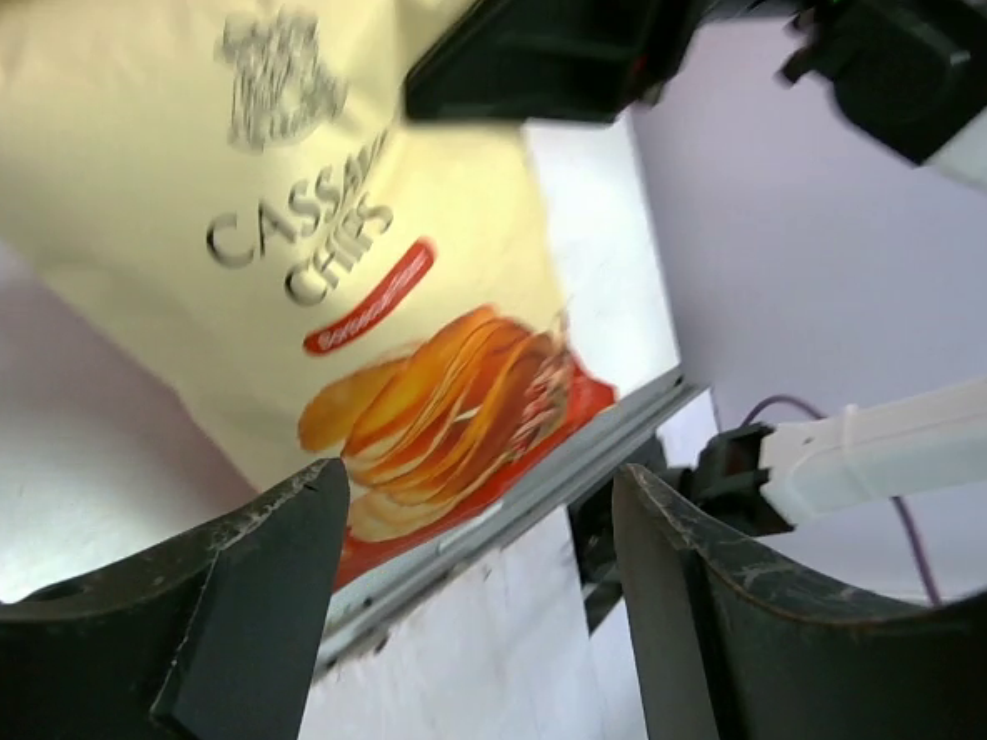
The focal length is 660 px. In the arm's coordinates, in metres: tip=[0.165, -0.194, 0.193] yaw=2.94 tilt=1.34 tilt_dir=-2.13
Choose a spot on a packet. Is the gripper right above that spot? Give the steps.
Packet: pixel (330, 270)
Going straight down, the gripper lands at: (99, 515)
Offset right in the picture ≈ -0.013 m, ignoring height (the point only appears right of the landing spot because of the viewpoint)
Offset up in the picture ≈ 0.058 m
Picture right, in the arm's axes = (cos(yaw), sin(yaw)) = (cos(2.94), sin(2.94)) = (-0.980, 0.200)
Picture up, in the arm's axes = (-sin(yaw), cos(yaw)) = (-0.200, -0.980)
Move = offset right * picture right + offset up * picture up = -0.013 * (-0.980, 0.200) + 0.058 * (-0.200, -0.980) = (0.001, -0.059) m
Goal = tip + move = (0.165, -0.194) + (0.001, -0.059) = (0.166, -0.253) m
Length of the move = sqrt(0.001^2 + (-0.059)^2) = 0.059 m
Lined up (within 0.02 m)? 0.059 >= 0.02, so no
